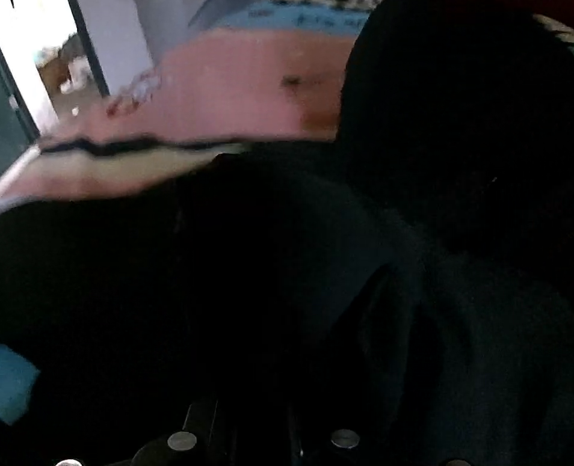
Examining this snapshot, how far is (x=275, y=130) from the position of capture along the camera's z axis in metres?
0.402

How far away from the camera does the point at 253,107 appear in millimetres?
452

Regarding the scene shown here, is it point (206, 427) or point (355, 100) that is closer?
point (206, 427)

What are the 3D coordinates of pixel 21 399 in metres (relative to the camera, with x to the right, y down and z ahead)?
(-0.178, 0.107, 0.183)

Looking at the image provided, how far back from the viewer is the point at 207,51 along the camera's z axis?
2.278 feet

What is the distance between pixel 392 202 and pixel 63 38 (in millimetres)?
2830

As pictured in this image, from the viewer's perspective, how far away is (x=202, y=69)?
1.958 ft

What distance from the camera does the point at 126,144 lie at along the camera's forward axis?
411 millimetres

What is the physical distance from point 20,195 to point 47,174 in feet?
0.147

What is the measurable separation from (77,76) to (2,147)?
1.059 metres

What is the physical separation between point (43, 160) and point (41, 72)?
232.0cm

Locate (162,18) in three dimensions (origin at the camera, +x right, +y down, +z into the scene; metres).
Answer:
(-0.402, -0.743, 1.060)

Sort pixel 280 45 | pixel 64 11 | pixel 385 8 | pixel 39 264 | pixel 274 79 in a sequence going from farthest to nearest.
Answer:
pixel 64 11 > pixel 280 45 > pixel 274 79 > pixel 385 8 > pixel 39 264

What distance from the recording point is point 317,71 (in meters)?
0.543

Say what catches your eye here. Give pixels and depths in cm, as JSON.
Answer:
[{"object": "garment", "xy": [465, 152], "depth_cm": 26.2}]

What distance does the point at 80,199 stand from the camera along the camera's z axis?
250mm

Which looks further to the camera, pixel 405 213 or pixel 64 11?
pixel 64 11

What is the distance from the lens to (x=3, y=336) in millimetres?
210
